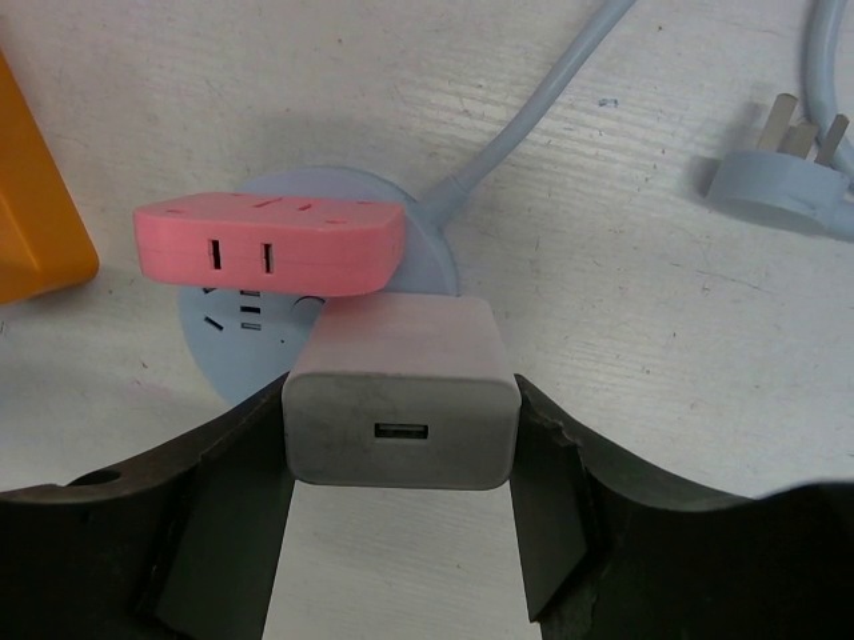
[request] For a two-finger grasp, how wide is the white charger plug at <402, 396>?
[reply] roughly 5.1 cm
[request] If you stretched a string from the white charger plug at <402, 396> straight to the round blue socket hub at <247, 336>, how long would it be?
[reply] roughly 9.9 cm
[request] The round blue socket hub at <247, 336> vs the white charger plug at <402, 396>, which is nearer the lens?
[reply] the white charger plug
